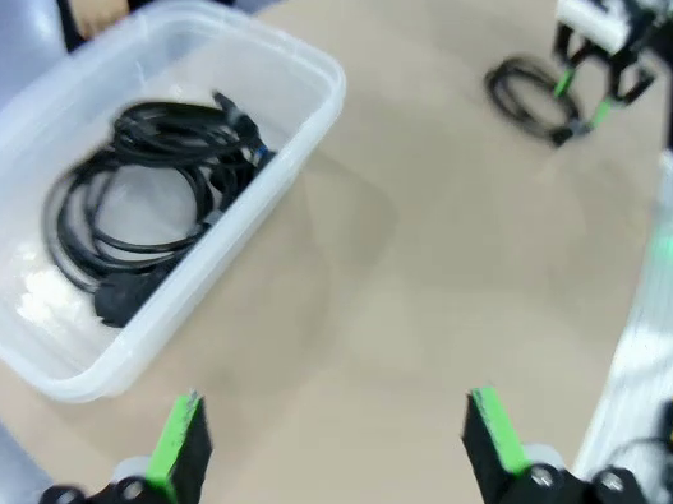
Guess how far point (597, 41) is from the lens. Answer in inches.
17.1

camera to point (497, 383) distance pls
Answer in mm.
388

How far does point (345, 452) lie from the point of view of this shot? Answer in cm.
33.7

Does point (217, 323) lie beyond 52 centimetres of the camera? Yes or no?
no

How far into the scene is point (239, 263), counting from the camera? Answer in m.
0.395

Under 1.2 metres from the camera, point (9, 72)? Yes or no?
no

